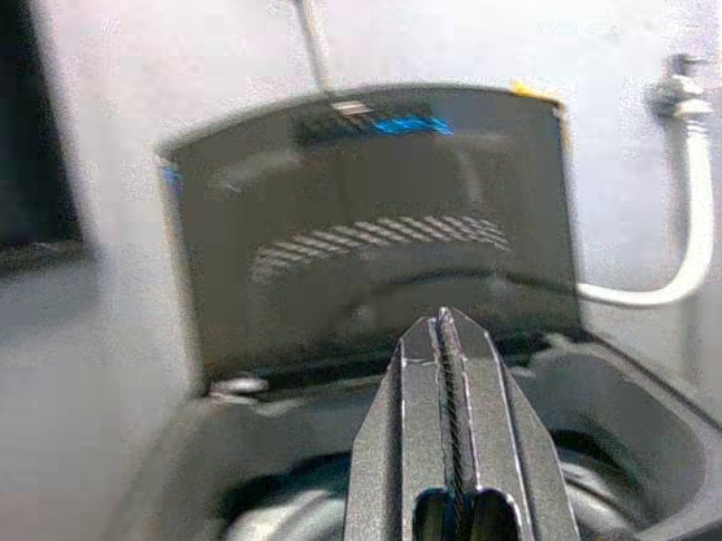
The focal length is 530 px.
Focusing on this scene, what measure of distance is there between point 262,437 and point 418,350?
521 mm

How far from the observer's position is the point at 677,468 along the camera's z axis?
0.42 m

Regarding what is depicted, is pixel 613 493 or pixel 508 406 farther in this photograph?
pixel 613 493

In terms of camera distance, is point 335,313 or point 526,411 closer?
point 526,411

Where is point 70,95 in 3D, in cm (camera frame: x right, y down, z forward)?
(-39.7, -24.0, 72.8)

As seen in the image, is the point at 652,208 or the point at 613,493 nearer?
the point at 613,493

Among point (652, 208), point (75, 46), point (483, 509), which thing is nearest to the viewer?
point (483, 509)

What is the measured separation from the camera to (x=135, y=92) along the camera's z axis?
2.420 feet

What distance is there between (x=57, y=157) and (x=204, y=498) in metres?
0.49

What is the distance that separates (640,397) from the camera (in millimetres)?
487

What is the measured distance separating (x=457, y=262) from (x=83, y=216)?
1.684ft

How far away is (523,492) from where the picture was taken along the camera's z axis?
0.222 ft

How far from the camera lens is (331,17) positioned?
0.74 m

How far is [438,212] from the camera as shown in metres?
0.58

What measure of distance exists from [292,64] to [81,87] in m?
0.29

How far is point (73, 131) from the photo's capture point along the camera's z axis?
730mm

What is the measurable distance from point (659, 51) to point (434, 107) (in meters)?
0.49

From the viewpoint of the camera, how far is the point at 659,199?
824 millimetres

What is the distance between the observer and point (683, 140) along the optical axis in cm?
75.8

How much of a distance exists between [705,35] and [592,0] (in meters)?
0.20

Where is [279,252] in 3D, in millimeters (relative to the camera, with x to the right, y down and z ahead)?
(-88, -20, 583)

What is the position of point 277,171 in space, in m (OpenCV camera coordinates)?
(-0.089, -0.106, 0.567)

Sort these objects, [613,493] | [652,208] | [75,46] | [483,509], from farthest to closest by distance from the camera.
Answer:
[652,208], [75,46], [613,493], [483,509]
